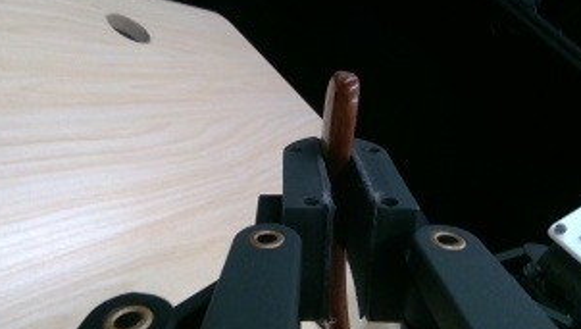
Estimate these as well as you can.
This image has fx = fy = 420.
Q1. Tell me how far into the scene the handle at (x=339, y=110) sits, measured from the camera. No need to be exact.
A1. Measured from the camera, the handle at (x=339, y=110) is 0.09 meters away.

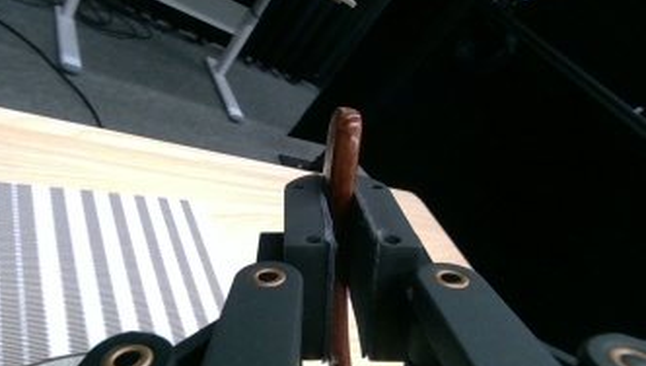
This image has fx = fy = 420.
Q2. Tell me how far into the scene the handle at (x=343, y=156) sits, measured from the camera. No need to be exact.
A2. Measured from the camera, the handle at (x=343, y=156) is 0.10 meters away.

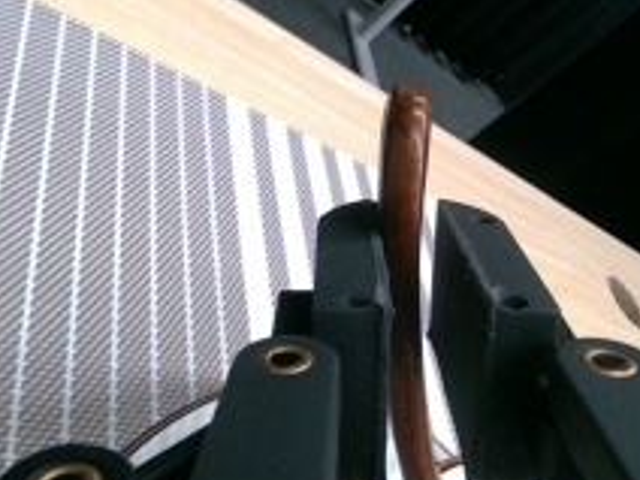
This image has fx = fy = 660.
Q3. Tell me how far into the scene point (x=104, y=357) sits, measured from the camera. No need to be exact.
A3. Measured from the camera, point (x=104, y=357) is 0.19 meters away.

